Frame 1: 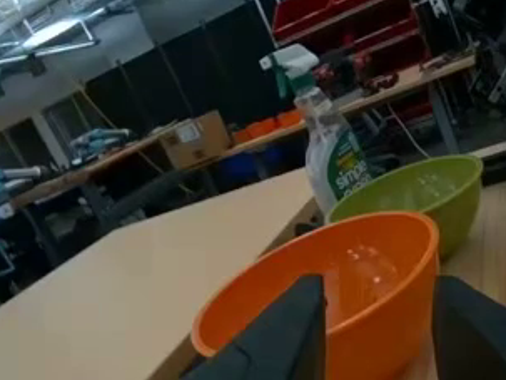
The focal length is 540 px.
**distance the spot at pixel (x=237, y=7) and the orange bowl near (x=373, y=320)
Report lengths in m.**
Taking depth into account, the spot at pixel (x=237, y=7) and the orange bowl near (x=373, y=320) are 4.918 m apart.

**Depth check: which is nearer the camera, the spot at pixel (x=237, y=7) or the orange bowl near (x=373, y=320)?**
Weighing the spot at pixel (x=237, y=7) against the orange bowl near (x=373, y=320) for camera distance, the nearer is the orange bowl near (x=373, y=320).

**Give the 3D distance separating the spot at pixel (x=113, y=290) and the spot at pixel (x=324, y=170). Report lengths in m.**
The estimated distance from the spot at pixel (x=324, y=170) to the spot at pixel (x=113, y=290) is 0.448 m.

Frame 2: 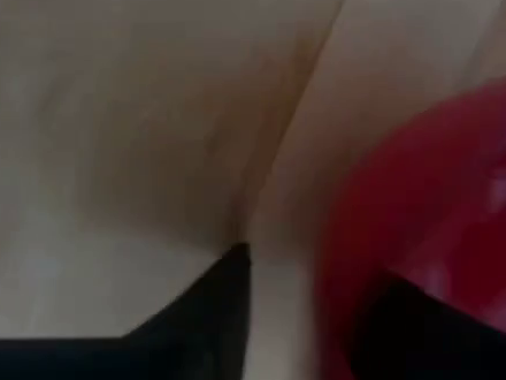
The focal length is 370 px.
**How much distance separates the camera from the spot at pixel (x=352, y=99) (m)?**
The spot at pixel (x=352, y=99) appears at a camera distance of 0.107 m.

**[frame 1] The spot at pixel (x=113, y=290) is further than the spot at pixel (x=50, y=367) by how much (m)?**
The depth offset of the spot at pixel (x=113, y=290) relative to the spot at pixel (x=50, y=367) is 0.229 m.

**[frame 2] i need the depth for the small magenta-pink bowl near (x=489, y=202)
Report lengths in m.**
The camera's distance to the small magenta-pink bowl near (x=489, y=202) comes out to 0.110 m.

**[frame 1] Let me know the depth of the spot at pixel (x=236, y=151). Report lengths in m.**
The spot at pixel (x=236, y=151) lies at roughly 3.391 m from the camera.

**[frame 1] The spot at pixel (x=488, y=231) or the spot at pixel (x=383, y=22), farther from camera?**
Between the spot at pixel (x=488, y=231) and the spot at pixel (x=383, y=22), the one lying at greater depth is the spot at pixel (x=383, y=22).

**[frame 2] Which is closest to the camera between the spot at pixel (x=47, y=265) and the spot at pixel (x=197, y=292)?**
Between the spot at pixel (x=197, y=292) and the spot at pixel (x=47, y=265), the nearer to the camera turns out to be the spot at pixel (x=197, y=292).

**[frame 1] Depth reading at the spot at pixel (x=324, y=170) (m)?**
The estimated depth of the spot at pixel (x=324, y=170) from the camera is 0.716 m.

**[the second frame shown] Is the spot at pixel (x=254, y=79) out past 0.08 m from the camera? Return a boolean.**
true

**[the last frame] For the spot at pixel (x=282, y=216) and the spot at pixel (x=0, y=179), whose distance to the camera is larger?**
Comparing the spot at pixel (x=0, y=179) and the spot at pixel (x=282, y=216), the more distant object is the spot at pixel (x=282, y=216).

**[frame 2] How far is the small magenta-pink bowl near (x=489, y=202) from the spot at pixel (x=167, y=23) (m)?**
The real-world distance between the small magenta-pink bowl near (x=489, y=202) and the spot at pixel (x=167, y=23) is approximately 0.103 m.

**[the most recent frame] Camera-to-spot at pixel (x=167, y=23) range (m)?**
Along the camera's viewing axis, the spot at pixel (x=167, y=23) is 0.085 m out.

